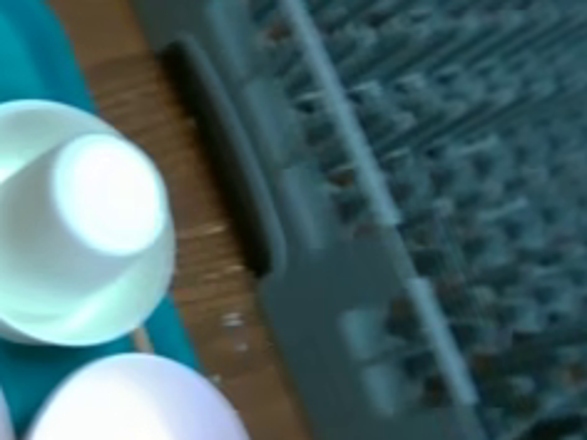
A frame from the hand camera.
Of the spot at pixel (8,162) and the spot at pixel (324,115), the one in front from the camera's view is the spot at pixel (8,162).
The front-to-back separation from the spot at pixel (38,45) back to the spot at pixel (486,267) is 18 cm.
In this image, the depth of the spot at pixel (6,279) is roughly 34 cm.
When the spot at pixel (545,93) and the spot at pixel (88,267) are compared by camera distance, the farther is the spot at pixel (545,93).
